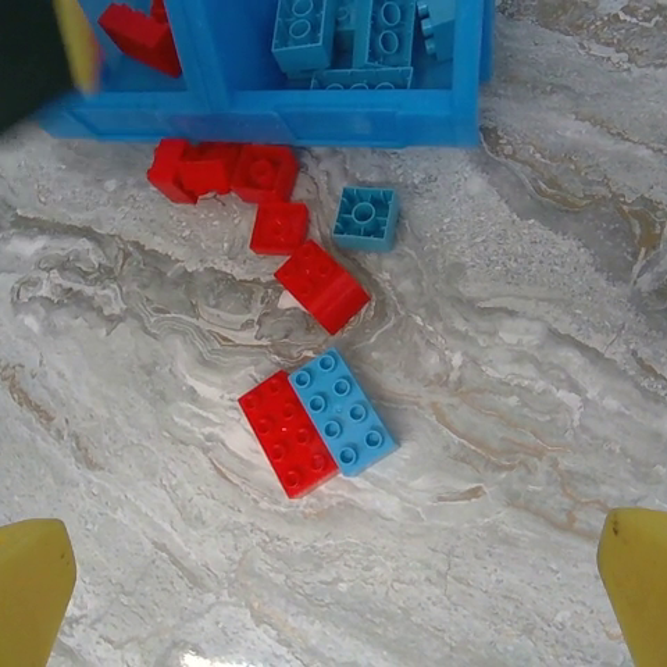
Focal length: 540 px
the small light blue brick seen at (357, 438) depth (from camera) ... 11.1 inches
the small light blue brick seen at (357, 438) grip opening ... 1.2 inches
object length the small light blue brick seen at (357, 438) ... 2.5 inches
